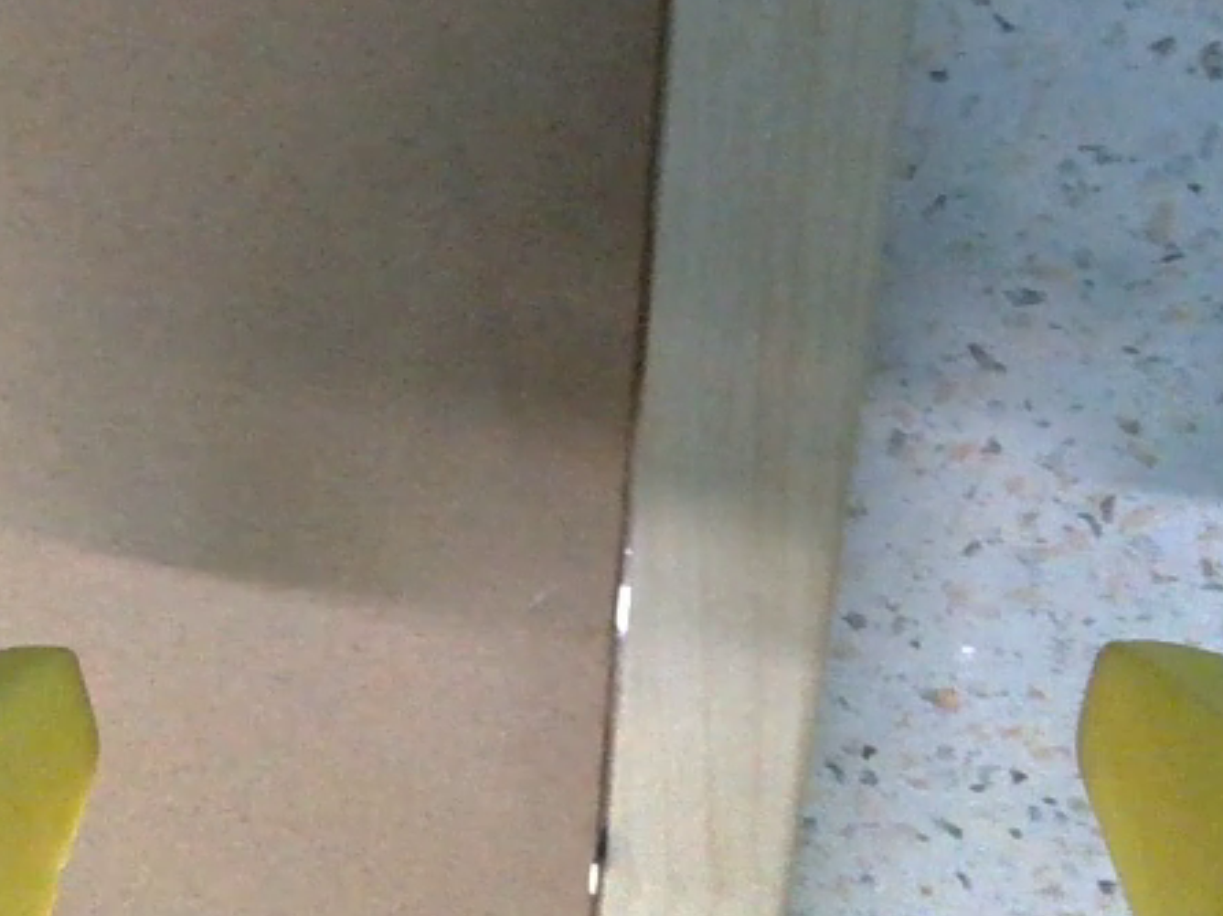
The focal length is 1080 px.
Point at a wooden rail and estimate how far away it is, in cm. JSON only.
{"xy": [782, 319], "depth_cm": 10.6}
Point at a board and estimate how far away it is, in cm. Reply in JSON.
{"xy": [179, 185], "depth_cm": 12.1}
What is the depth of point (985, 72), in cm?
10.1
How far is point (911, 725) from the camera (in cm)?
12.0
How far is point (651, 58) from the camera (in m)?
0.109
